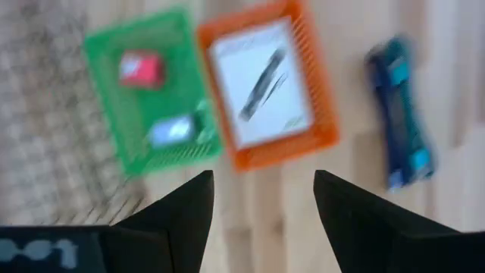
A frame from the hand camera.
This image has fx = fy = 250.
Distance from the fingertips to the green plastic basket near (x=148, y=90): 25 centimeters.
